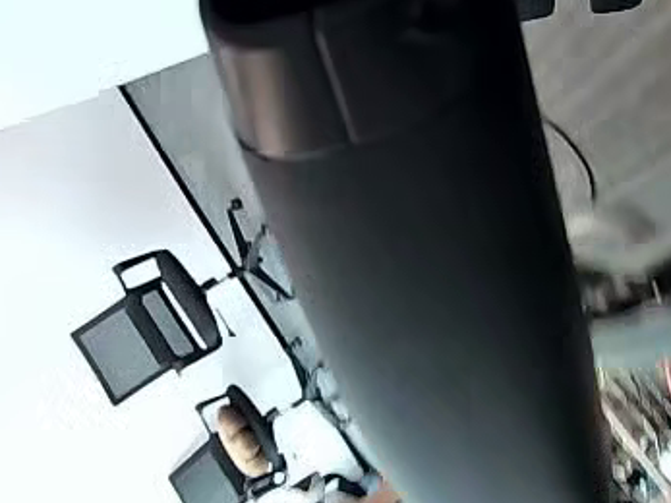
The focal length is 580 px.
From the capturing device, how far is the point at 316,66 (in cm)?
4.2

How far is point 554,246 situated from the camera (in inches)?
2.05

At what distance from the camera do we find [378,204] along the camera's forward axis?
1.84 inches

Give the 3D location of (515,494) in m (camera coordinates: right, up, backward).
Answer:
(0.020, -0.027, -0.065)

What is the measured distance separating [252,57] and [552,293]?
0.033m

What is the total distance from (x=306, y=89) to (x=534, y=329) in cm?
3.0

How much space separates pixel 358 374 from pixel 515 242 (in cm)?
2.1

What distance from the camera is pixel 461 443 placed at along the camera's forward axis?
0.061 metres

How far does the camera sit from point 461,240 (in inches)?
1.87

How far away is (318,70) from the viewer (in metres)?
0.042

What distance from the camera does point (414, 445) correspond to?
6.3 cm

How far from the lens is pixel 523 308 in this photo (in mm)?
52

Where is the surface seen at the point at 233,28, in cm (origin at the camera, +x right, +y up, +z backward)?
(-0.8, 1.7, -4.3)

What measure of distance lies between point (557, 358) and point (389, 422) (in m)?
0.018

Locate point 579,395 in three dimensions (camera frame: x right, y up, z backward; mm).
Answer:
(25, -15, -59)

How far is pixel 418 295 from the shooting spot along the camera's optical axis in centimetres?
5.1
